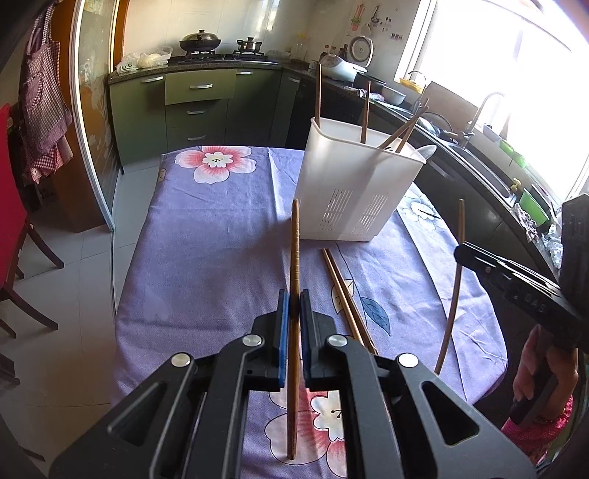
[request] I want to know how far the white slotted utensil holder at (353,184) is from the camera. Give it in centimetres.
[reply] That's 24.9 cm.
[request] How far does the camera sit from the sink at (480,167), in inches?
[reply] About 32.3 in from the camera.
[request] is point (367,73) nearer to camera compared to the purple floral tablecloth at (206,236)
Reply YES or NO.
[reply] NO.
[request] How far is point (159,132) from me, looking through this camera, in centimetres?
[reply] I'd say 130.2 cm.
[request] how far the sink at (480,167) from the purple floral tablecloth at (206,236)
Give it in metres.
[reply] Straight line: 1.261 m.
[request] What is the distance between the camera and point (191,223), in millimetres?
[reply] The depth is 298 mm.
